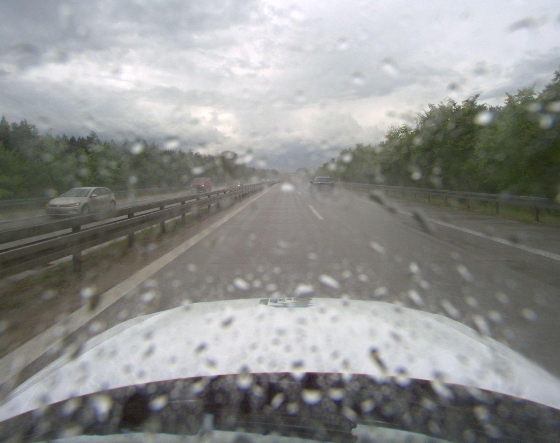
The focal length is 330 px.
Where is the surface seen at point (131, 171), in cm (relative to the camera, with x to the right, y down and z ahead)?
(-1885, -638, 4101)

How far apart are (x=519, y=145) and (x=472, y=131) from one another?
5.24 meters

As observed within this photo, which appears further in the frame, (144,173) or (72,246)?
(144,173)

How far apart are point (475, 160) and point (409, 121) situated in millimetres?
12930

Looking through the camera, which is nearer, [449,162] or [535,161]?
[535,161]

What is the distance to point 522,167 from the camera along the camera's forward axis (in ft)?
50.6

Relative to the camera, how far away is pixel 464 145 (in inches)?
765

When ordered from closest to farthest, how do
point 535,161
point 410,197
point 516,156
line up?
point 535,161
point 516,156
point 410,197

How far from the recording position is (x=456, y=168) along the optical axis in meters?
20.4

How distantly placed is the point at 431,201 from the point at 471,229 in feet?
32.5

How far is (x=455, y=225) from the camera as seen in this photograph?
9644 millimetres

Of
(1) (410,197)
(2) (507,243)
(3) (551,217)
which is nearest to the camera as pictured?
(2) (507,243)

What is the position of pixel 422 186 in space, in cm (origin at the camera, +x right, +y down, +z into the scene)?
(1230, -304, 2794)

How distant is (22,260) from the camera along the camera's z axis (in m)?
4.33

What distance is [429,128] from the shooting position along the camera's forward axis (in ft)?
74.7

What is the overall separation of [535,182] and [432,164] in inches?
342

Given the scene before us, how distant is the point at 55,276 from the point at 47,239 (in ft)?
2.07

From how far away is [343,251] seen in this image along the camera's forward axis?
262 inches

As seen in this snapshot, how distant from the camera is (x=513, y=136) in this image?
16.1 meters

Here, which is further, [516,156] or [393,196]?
[393,196]

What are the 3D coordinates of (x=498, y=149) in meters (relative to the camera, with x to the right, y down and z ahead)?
(10.38, -3.41, 15.12)

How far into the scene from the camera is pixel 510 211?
1378 cm

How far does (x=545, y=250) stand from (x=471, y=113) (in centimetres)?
1674
